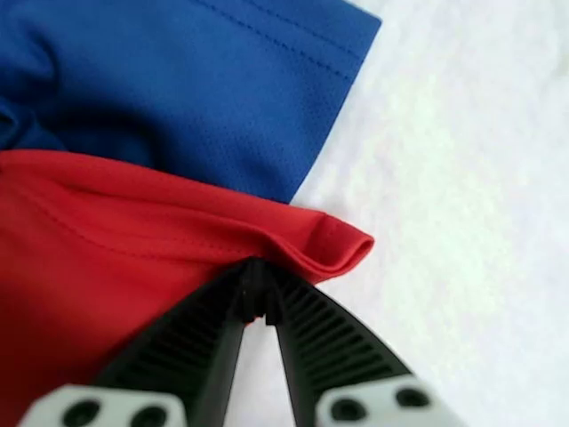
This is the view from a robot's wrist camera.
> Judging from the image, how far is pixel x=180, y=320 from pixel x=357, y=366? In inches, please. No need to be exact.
My estimate is 2 inches.
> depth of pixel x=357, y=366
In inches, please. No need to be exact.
Pixel x=357, y=366 sits about 3 inches away.
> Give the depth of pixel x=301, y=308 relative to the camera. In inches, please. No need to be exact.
It's 4 inches away.
